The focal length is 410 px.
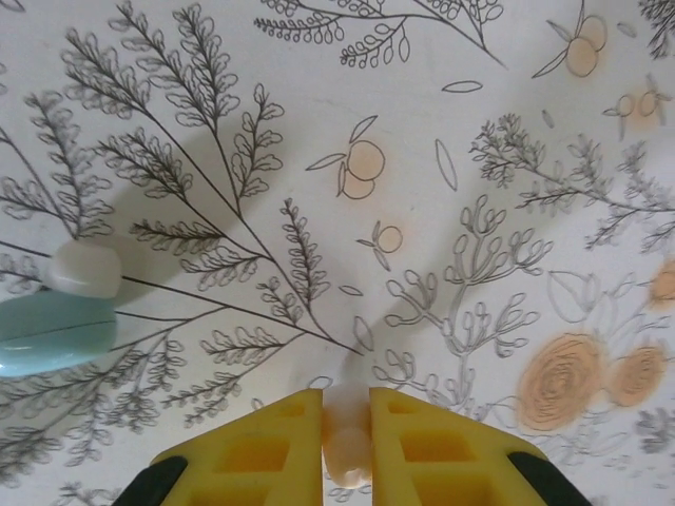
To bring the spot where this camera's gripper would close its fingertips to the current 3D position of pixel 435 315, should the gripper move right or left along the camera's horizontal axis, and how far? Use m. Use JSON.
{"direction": "right", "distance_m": 0.025}

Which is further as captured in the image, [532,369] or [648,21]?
[532,369]

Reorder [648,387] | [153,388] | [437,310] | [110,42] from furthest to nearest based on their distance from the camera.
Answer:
[648,387]
[437,310]
[153,388]
[110,42]

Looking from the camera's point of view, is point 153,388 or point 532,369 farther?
point 532,369

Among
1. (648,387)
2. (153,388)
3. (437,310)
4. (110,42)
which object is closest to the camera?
(110,42)

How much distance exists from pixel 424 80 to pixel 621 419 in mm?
155

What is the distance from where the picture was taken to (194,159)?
0.082 meters

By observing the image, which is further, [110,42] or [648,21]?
[648,21]

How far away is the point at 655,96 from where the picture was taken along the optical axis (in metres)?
0.120

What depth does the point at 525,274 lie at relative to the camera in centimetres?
12.2

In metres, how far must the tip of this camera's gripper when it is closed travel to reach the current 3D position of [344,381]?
0.017

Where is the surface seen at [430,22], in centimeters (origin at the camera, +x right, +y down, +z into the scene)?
(2.0, -5.1, 9.1)

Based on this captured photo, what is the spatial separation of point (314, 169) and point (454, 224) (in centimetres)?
4.1

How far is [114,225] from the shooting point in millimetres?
80

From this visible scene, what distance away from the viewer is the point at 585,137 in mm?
115

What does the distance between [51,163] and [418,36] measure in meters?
0.078

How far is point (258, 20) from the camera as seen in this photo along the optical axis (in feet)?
0.259

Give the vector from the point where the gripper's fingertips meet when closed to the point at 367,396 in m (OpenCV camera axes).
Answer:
(0.005, -0.001, 0.005)

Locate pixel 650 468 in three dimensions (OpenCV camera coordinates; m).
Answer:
(0.137, 0.095, 0.180)

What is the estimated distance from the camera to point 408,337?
4.46 inches

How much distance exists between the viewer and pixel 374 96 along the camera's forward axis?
9.1 cm

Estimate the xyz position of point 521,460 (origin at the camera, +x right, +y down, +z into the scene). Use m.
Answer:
(0.027, 0.031, 0.061)

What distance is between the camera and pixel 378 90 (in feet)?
0.298

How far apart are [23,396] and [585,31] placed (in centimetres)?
15.6

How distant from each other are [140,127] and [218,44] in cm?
2.2

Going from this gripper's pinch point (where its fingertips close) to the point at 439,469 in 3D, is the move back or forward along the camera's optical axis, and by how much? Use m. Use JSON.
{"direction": "back", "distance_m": 0.034}
